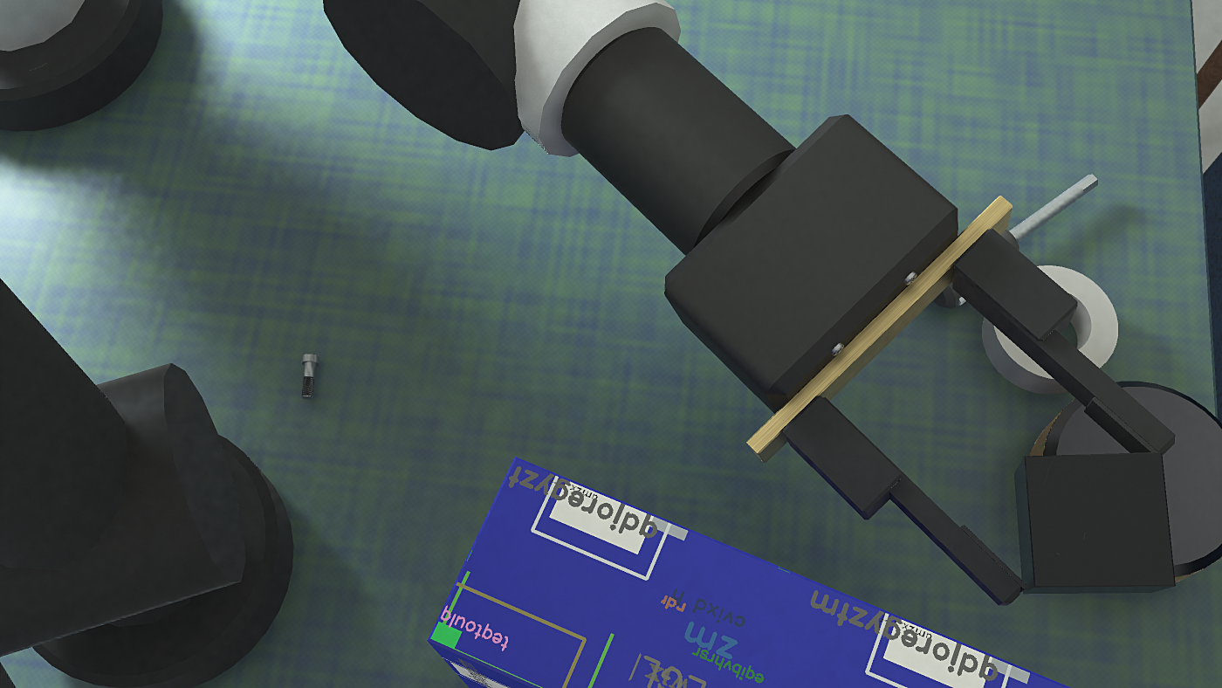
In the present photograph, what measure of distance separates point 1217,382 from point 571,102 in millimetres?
1026

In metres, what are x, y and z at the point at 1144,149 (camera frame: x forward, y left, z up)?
(0.628, -0.262, 0.095)

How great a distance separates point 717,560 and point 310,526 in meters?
0.265

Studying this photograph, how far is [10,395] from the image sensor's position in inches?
14.16

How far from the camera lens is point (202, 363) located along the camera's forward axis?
0.591 meters

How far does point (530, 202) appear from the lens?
62.1 centimetres

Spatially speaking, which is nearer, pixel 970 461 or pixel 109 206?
pixel 970 461

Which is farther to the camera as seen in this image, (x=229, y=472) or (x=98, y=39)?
(x=98, y=39)

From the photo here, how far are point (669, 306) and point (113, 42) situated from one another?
0.974ft

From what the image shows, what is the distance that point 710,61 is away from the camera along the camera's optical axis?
2.132 ft

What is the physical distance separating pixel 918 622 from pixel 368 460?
250 mm

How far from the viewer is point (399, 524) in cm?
56.2

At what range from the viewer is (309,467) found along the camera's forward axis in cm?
57.2

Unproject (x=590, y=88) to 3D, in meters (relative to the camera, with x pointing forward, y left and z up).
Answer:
(0.462, 0.007, 0.092)

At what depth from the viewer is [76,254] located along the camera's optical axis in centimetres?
61.3

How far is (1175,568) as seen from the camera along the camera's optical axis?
1.698 ft

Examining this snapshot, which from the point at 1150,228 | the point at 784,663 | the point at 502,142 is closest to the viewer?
the point at 784,663

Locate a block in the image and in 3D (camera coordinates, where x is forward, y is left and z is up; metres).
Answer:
[1094,524], at (0.395, -0.149, -0.056)
